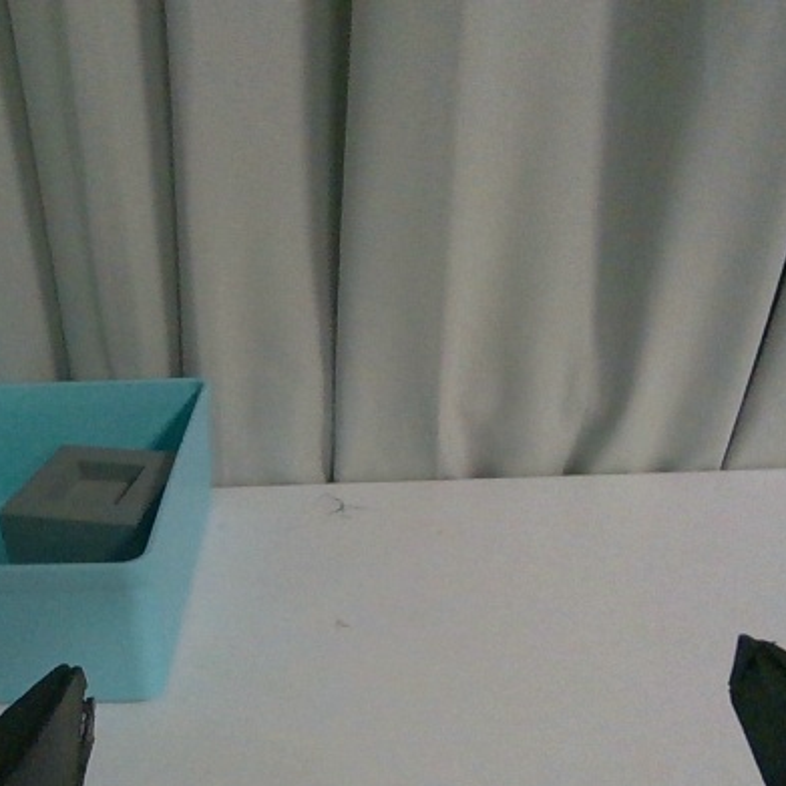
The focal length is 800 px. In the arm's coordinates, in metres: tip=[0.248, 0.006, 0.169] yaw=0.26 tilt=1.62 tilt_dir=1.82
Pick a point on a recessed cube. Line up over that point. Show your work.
Recessed cube: at (85, 511)
Where the gripper would land: below the picture
Error right in the picture ~ -0.148 m
Error up in the picture ~ 0.339 m
Picture right, in the arm's axes = (cos(yaw), sin(yaw)) = (cos(0.26), sin(0.26)) = (0.966, 0.257)
Picture up, in the arm's axes = (-sin(yaw), cos(yaw)) = (-0.257, 0.966)
Move = error right * picture right + error up * picture up = -0.148 * (0.966, 0.257) + 0.339 * (-0.257, 0.966) = (-0.230, 0.289) m
New position = tip + move = (0.248, 0.006) + (-0.230, 0.289) = (0.018, 0.295) m
Distance to move = sqrt((-0.230)**2 + 0.289**2) = 0.369 m
Lined up before moving (within 0.02 m)? 0.369 >= 0.02, so no
